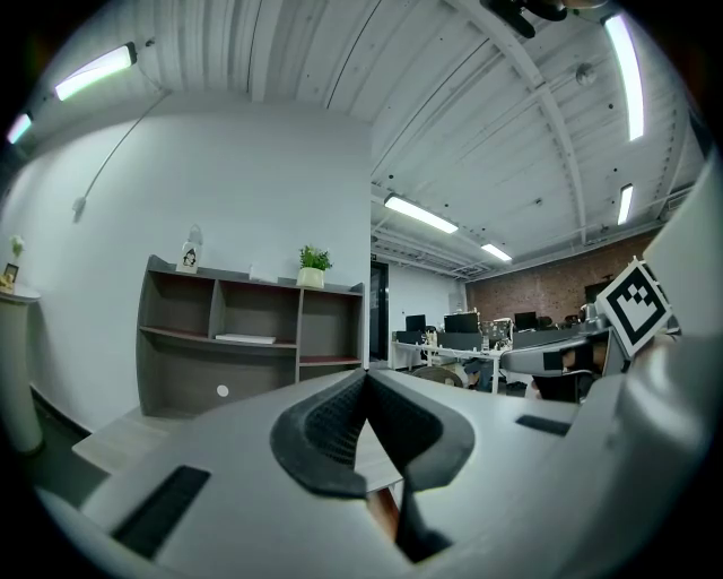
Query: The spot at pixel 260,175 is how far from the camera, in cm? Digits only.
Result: 70.7
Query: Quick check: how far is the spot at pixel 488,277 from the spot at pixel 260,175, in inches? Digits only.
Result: 228.0
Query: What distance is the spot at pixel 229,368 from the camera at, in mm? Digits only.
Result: 533
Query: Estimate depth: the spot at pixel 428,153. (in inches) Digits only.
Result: 58.1
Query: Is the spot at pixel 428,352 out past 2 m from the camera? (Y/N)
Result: Y
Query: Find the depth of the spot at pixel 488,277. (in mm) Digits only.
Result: 4478
